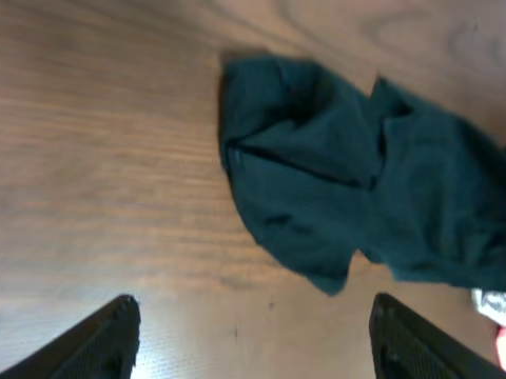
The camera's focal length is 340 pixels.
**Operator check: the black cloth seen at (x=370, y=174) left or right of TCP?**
Right.

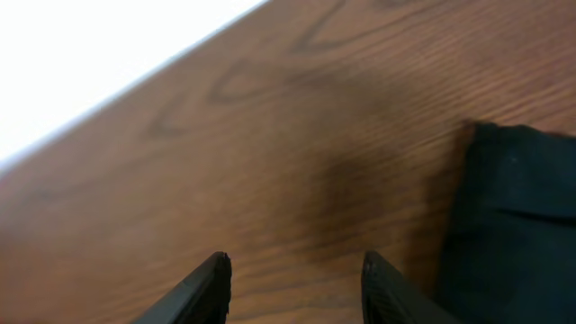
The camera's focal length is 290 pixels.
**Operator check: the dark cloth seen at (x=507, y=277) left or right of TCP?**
Right.

